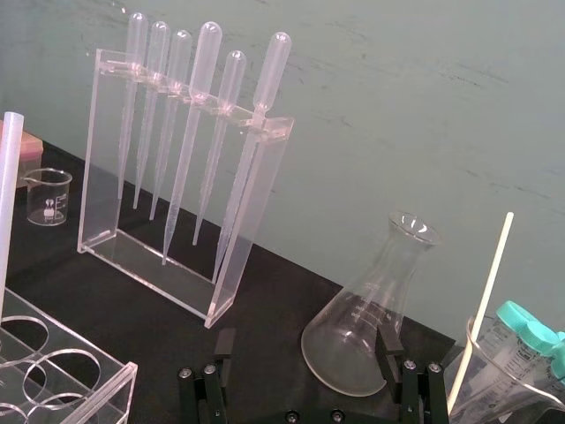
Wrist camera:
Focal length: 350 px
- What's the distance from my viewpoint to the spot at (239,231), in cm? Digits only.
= 26.9
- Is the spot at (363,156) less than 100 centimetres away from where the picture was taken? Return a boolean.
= true
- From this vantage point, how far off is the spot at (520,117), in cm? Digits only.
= 52.3
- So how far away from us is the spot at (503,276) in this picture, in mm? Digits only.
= 600
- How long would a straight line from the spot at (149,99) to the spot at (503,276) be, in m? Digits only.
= 0.617
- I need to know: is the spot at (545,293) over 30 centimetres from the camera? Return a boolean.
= true
